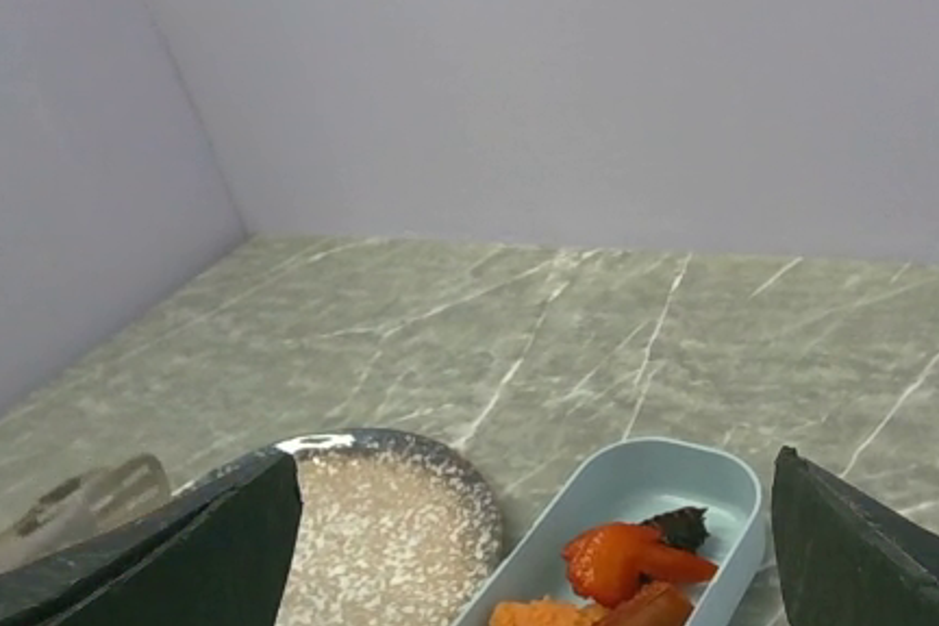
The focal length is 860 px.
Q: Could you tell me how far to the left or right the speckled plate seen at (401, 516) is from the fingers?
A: 9.2 centimeters left.
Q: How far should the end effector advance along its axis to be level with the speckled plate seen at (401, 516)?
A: 18.1 centimeters.
